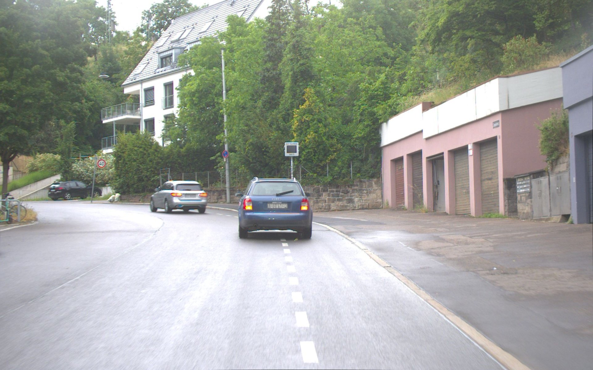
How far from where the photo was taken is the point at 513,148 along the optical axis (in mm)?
31985

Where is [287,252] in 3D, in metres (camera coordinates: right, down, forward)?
(-0.13, 1.33, 19.71)

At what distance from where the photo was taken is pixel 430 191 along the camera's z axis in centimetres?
4073

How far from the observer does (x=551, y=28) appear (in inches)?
1459

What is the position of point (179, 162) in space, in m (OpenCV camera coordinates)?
(-7.42, -1.22, 68.13)

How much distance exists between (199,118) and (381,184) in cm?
2134

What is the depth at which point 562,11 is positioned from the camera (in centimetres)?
4198

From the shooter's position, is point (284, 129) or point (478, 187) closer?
point (478, 187)

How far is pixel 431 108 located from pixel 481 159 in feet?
20.6

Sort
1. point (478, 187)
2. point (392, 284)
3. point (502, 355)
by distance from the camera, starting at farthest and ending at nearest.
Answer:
point (478, 187)
point (392, 284)
point (502, 355)

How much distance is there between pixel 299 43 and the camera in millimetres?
50733

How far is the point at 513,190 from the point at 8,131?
22141 mm

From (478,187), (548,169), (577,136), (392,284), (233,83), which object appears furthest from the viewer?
(233,83)

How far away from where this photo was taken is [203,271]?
52.7 feet

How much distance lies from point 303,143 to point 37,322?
38536 millimetres

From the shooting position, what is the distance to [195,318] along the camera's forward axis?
10843 mm

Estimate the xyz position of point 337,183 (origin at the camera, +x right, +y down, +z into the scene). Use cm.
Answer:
(195, 10, 4858)

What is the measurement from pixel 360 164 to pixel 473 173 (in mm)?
13034

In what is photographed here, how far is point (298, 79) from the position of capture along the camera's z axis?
5085 centimetres

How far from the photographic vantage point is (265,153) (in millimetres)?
52957

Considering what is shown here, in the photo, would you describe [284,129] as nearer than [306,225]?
No

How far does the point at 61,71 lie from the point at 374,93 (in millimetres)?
13906

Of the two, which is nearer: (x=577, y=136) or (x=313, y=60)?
(x=577, y=136)
